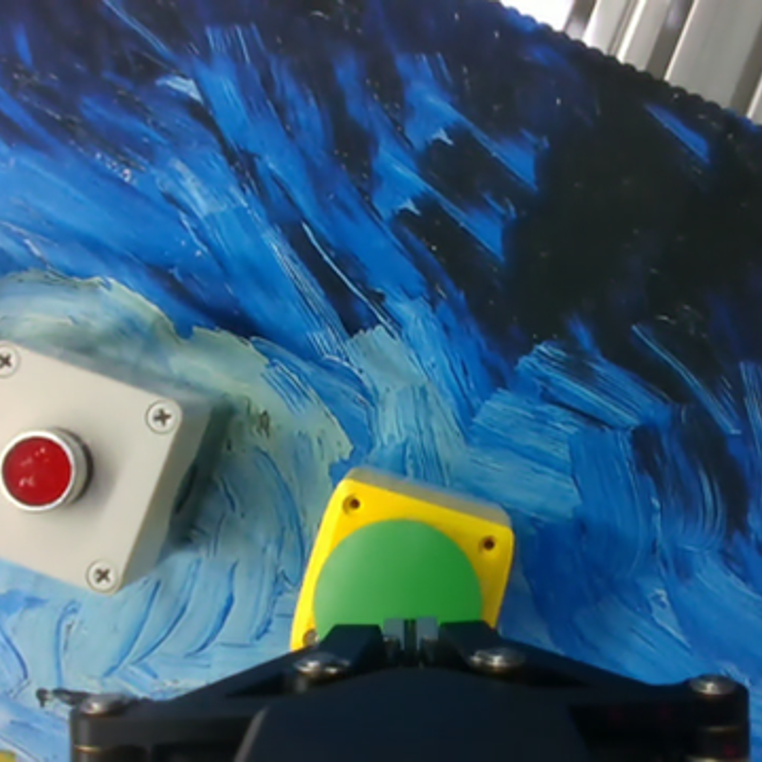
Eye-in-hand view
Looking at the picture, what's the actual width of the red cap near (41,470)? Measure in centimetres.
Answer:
2.4 cm
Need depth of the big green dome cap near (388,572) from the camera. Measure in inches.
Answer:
13.2 in
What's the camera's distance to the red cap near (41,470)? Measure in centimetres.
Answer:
32.9 cm
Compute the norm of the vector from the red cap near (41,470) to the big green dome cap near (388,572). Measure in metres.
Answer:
0.125 m
